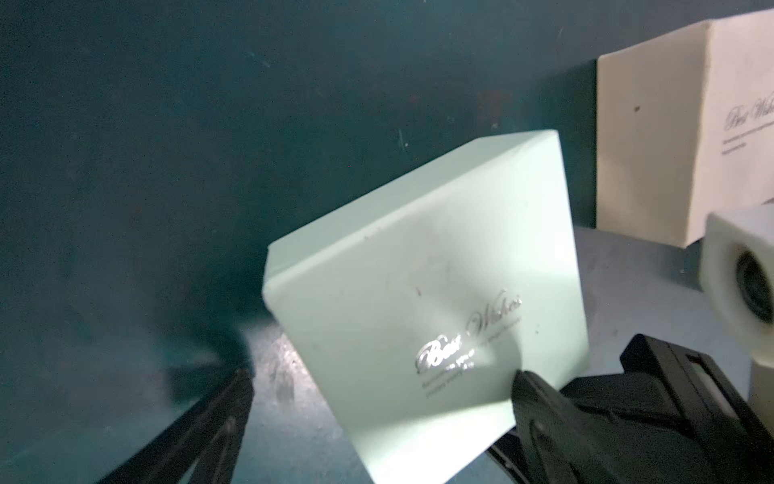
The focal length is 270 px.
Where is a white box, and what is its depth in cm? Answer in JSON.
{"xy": [423, 291], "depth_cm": 7.5}
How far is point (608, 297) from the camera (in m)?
0.16
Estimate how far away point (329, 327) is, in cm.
6.8
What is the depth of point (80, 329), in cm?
8.0
